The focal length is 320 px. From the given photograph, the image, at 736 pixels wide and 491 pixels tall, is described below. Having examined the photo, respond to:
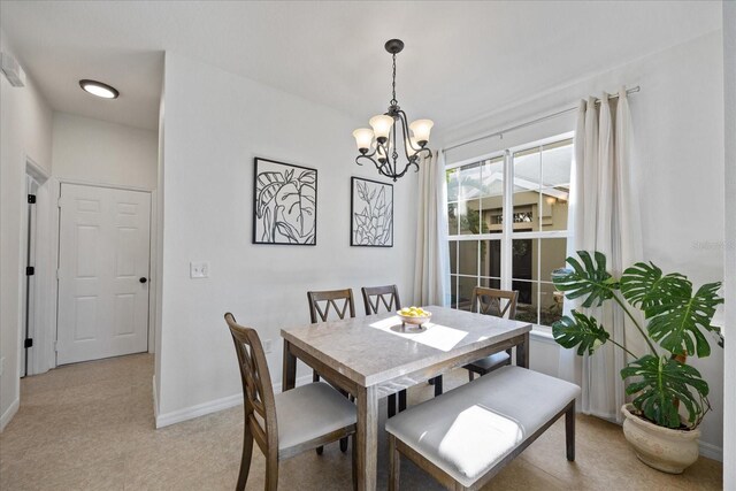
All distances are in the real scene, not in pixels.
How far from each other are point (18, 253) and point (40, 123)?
1.30 meters

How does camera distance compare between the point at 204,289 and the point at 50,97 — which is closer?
the point at 204,289

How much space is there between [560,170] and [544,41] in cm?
113

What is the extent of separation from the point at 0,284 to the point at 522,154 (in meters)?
4.27

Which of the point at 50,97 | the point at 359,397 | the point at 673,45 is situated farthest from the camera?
the point at 50,97

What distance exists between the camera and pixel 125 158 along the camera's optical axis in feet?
12.0

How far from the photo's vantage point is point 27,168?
275 centimetres

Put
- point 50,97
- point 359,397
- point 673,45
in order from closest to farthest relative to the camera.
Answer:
1. point 359,397
2. point 673,45
3. point 50,97

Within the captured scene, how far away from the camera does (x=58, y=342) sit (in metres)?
3.33

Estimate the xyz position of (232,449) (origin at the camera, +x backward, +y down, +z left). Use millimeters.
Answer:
(-2020, 1291, 857)

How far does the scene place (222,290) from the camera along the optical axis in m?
2.56

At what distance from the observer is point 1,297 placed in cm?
215

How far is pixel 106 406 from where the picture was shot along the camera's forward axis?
251cm

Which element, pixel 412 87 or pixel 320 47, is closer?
pixel 320 47

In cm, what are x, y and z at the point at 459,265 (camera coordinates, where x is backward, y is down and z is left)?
(-372, 23, -107)

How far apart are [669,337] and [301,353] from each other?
202 centimetres

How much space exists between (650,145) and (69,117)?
17.4 feet

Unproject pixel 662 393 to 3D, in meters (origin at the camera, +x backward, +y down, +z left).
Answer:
(-1.83, 0.85, -1.70)

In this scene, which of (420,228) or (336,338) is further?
(420,228)

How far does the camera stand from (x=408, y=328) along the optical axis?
2.06m

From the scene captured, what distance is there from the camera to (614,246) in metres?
2.39

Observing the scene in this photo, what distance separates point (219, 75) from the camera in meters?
2.54

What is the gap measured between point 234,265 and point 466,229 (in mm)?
2481
